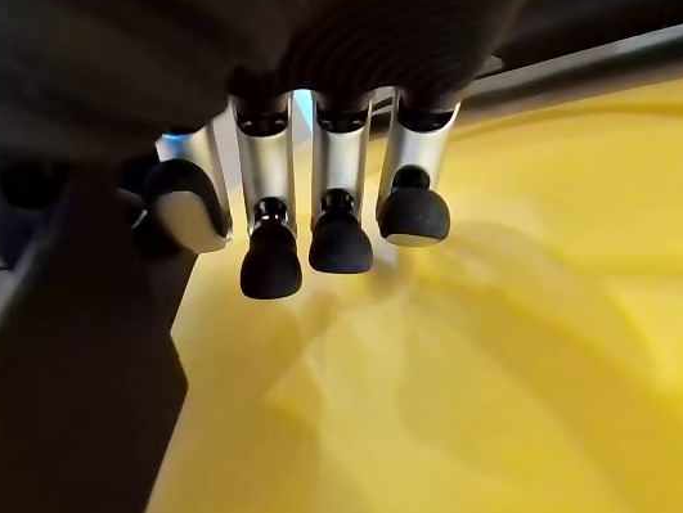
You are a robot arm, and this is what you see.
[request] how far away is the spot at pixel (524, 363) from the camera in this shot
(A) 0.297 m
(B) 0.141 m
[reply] (B)
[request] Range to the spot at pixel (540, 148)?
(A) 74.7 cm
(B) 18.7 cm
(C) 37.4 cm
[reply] (B)
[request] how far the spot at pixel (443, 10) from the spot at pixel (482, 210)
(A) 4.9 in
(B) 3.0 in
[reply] (A)
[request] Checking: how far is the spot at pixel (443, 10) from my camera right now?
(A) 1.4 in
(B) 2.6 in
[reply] (B)
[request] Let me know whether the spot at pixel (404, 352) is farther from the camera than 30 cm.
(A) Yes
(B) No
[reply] (B)
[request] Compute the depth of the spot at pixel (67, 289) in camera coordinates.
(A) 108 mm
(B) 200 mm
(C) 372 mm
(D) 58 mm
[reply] (D)
